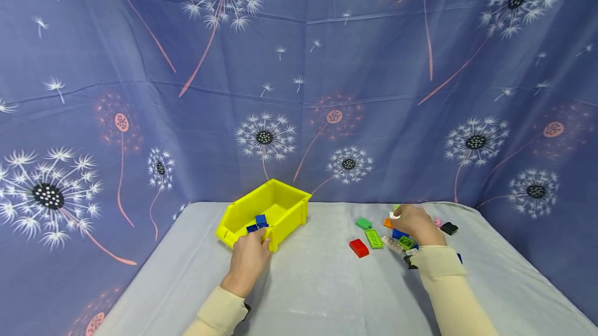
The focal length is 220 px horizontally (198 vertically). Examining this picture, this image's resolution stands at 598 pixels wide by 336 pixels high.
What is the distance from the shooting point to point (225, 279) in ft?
1.364

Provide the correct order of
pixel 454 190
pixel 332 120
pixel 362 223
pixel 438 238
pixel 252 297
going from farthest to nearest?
1. pixel 454 190
2. pixel 362 223
3. pixel 332 120
4. pixel 252 297
5. pixel 438 238

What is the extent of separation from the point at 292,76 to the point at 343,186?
1.381ft

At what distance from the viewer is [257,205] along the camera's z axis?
706mm

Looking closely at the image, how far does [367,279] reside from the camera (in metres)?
0.526

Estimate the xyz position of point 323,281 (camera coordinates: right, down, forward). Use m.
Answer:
(0.071, 0.303, 0.524)

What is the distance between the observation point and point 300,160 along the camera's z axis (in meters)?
0.694

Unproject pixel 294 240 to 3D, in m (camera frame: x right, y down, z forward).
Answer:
(0.004, 0.234, 0.637)

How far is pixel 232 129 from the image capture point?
24.54 inches

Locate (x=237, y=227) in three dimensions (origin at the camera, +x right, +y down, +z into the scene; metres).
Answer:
(-0.166, 0.192, 0.638)

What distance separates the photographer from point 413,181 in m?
0.739

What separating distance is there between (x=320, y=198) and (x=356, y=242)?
0.731ft

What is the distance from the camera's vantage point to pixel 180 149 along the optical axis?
67.4 centimetres

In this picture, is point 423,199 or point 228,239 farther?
point 423,199

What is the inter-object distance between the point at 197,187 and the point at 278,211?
0.309m

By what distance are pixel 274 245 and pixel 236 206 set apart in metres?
0.161

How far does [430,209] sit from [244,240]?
651mm

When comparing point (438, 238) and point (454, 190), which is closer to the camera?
point (438, 238)

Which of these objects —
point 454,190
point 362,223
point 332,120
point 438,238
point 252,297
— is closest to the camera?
point 438,238

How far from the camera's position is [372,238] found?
24.83 inches

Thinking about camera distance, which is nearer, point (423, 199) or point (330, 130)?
point (330, 130)

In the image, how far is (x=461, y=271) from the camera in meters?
0.403

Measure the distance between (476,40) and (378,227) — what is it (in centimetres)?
58.4
